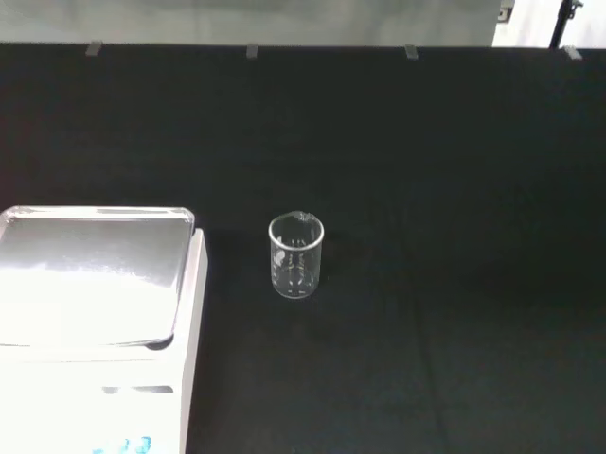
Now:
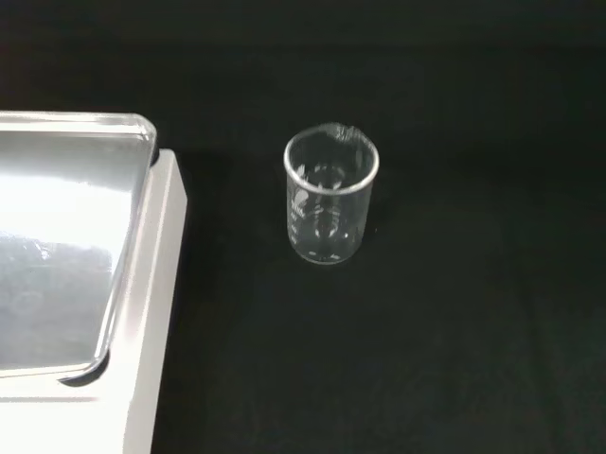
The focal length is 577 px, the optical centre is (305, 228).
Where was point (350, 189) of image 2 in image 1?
[308, 247]
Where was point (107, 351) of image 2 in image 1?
[173, 332]
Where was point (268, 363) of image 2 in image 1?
[259, 354]
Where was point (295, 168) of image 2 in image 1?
[276, 237]
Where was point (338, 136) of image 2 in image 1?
[301, 218]
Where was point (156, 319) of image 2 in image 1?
[194, 324]
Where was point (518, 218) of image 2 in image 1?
[417, 270]
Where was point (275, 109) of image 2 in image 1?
[263, 205]
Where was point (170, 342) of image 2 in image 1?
[200, 343]
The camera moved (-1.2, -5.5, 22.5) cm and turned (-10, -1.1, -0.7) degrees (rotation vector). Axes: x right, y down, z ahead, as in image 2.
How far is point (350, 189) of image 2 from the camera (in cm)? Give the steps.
In image 1: (308, 247)
Lens distortion: small
Corrected for the turn = (308, 247) rotated by (10, 1.1, 0.7) degrees = (320, 146)
Shift in y = 146 − 189 = -43 px
Pixels from centre = 146 − 228 = -82 px
Depth = (focal length × move down − pixels from centre × move ahead) / shift = (577 × (-5.5) − (-82) × 22.5) / (-43) = (-3173.5 − (-1845)) / (-43) = -1328.5 / (-43) = 30.9 cm
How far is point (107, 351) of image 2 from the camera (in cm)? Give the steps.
In image 1: (173, 332)
Lens distortion: small
Corrected for the turn = (173, 332) rotated by (10, 1.1, 0.7) degrees = (186, 228)
Shift in y = 228 − 351 = -123 px
Pixels from centre = 228 − 228 = 0 px
Depth = (focal length × move down − pixels from centre × move ahead) / shift = (577 × (-5.5) − 0 × 22.5) / (-123) = (-3173.5 − 0) / (-123) = -3173.5 / (-123) = 25.8 cm
